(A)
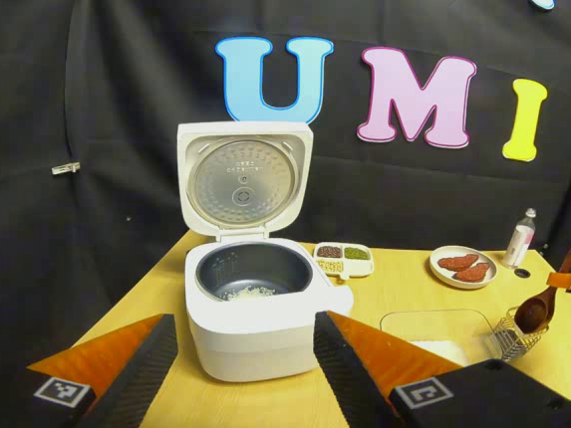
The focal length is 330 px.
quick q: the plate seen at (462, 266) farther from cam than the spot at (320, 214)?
No
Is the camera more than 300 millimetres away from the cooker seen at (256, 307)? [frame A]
Yes
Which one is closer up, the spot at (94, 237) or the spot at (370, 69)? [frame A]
spot at (370, 69)
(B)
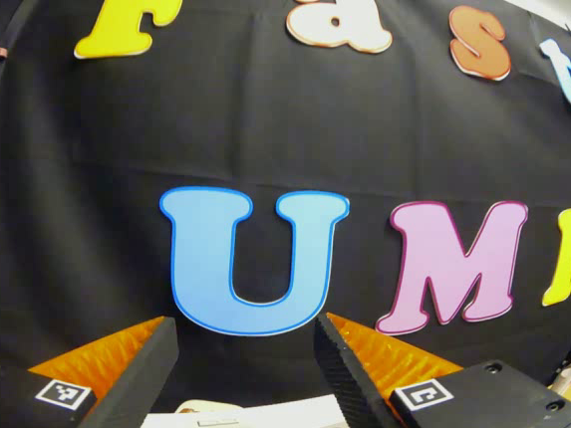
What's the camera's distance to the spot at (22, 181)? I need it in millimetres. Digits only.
471
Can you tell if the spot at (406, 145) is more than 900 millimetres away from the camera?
No
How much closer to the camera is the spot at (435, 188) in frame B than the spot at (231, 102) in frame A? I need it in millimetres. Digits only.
271
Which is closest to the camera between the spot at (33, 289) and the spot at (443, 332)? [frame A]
spot at (443, 332)
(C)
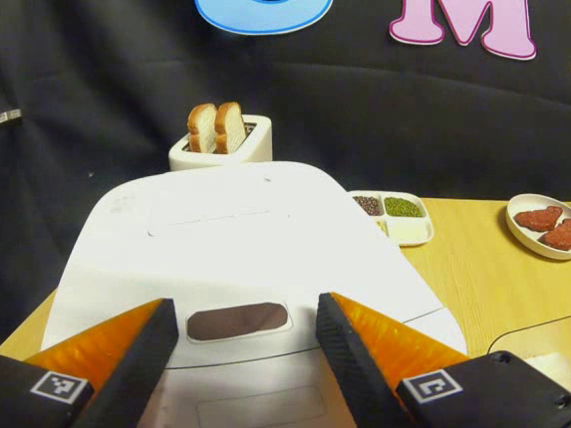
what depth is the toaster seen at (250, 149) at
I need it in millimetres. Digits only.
454
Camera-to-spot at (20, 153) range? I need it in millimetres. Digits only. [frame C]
581
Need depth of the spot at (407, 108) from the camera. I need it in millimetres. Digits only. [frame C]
576
